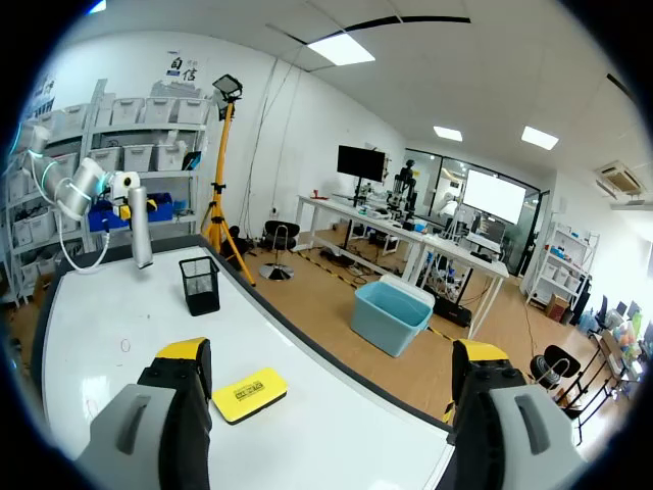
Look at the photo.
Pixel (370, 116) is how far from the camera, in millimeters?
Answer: I'd say 3883 mm.
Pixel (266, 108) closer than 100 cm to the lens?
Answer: No
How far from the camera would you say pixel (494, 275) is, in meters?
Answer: I'd say 1.262 m.
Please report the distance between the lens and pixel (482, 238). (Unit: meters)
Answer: I'd say 1.666 m.
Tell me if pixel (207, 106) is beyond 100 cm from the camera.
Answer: Yes
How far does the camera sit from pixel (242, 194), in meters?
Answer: Looks like 2.523 m.
